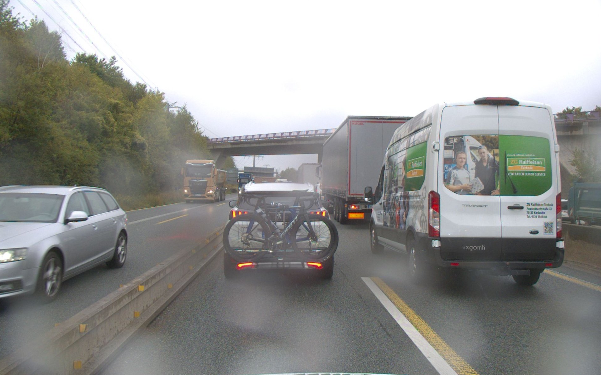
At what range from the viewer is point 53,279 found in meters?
7.24

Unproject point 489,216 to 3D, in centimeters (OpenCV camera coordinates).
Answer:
(264, 38, 708)

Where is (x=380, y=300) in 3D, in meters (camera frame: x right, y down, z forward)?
(1.08, 1.46, 6.90)

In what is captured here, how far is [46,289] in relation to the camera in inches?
288

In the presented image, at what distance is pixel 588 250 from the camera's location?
1047 cm

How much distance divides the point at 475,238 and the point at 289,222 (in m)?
2.62

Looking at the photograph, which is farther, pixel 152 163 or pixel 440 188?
pixel 152 163

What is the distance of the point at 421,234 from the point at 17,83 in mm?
24502

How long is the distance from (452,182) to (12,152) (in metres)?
24.2

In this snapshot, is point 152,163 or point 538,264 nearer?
point 538,264

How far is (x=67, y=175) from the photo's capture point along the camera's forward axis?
3053 centimetres

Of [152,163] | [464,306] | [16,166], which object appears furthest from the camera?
[152,163]

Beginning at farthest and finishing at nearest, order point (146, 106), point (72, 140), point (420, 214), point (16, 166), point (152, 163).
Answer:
point (146, 106), point (152, 163), point (72, 140), point (16, 166), point (420, 214)

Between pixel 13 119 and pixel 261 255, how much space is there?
24.0 m

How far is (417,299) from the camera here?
23.3 feet

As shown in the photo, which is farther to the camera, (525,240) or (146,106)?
(146,106)

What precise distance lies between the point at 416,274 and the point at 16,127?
22.8 m

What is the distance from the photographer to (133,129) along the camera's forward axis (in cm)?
4415

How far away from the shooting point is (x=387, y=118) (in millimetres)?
18464

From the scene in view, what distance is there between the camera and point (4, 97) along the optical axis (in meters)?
24.5

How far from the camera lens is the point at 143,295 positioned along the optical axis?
537cm

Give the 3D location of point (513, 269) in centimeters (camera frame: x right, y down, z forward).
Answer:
(293, 108, 697)

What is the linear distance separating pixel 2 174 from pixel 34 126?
2.96 metres
